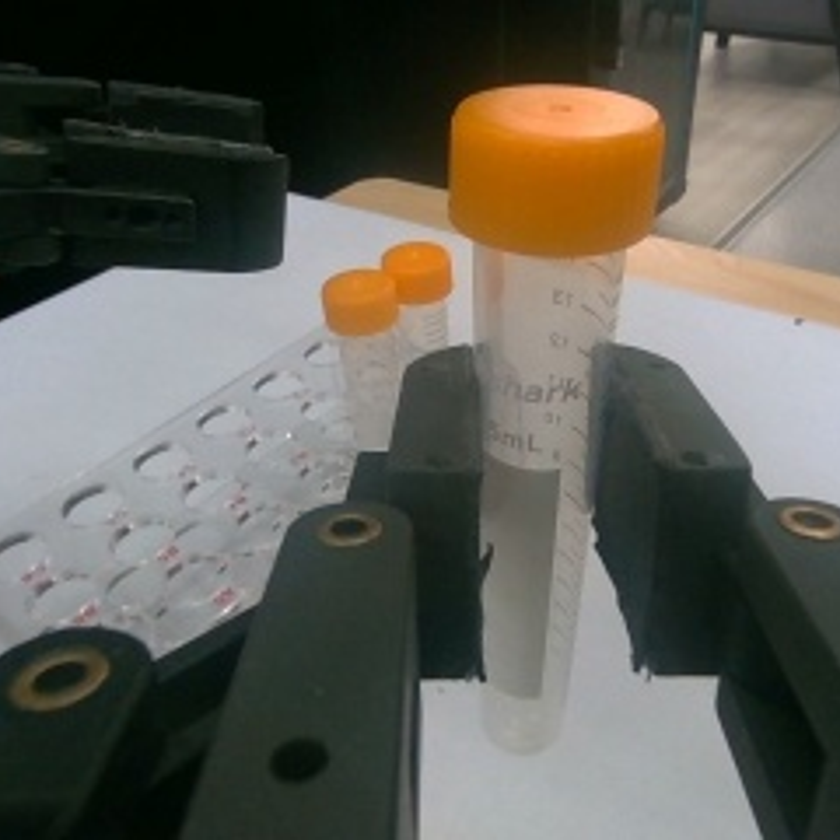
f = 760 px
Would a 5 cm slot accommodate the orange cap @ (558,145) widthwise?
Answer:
yes
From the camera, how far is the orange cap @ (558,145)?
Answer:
6.2 cm.
